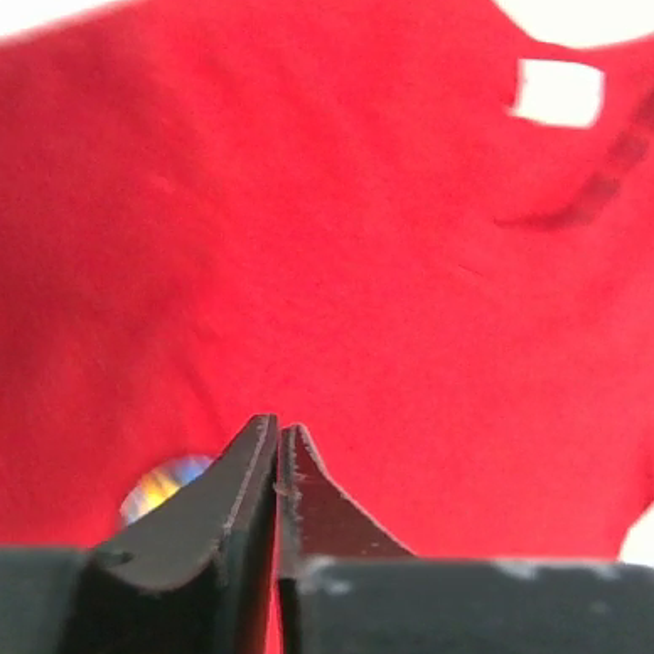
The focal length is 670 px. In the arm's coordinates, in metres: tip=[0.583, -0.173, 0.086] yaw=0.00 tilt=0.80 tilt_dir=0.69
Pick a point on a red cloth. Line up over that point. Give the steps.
Red cloth: pixel (107, 235)
Going straight down, the gripper lands at: (165, 359)
Error right in the image ≈ -0.014 m
Error up in the image ≈ 0.038 m
Image right, in the arm's axes = (cos(yaw), sin(yaw)) = (cos(0.00), sin(0.00)) = (1.000, 0.000)
Image up, in the arm's axes = (-sin(yaw), cos(yaw)) = (0.000, 1.000)
Move = error right · image right + error up · image up = -0.014 · (1.000, 0.000) + 0.038 · (0.000, 1.000) = (-0.014, 0.038) m
Goal = tip + move = (0.583, -0.173) + (-0.014, 0.038) = (0.569, -0.135) m
Length of the move = √((-0.014)² + 0.038²) = 0.040 m
Already lined up (within 0.02 m)? 0.040 ≥ 0.02, so no
